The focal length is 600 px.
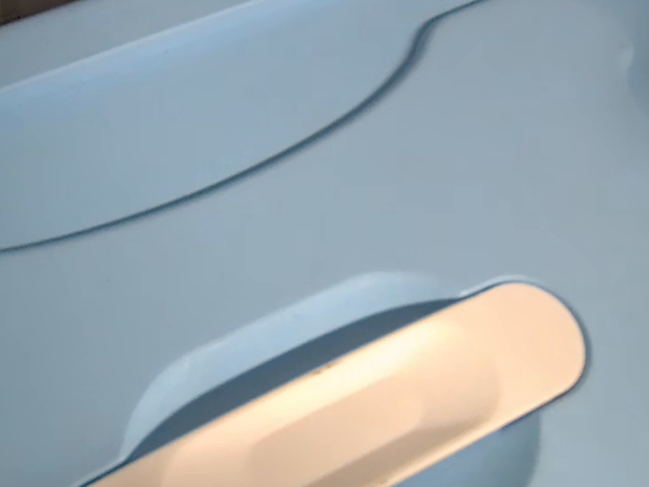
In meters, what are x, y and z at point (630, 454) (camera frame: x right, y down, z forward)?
(0.058, 0.039, 0.129)

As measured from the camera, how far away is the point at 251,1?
6.29 inches

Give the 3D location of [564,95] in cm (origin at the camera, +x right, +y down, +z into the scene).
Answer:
(5.6, -3.3, 17.1)

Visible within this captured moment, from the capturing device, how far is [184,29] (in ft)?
0.499

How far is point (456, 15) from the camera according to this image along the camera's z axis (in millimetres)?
175

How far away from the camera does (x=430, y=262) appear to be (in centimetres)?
13.9

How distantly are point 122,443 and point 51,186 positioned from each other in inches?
2.28

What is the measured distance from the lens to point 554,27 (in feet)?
0.595

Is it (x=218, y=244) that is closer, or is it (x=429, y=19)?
(x=218, y=244)

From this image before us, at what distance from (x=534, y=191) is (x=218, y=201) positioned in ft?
0.238

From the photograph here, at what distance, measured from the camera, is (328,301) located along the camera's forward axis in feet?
0.427

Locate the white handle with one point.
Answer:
[313,454]

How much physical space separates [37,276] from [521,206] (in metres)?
0.109

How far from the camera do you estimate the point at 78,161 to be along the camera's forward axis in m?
0.134

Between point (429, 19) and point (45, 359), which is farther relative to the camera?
point (429, 19)

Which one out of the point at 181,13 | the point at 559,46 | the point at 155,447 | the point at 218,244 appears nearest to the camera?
the point at 155,447

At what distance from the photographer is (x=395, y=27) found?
0.556ft
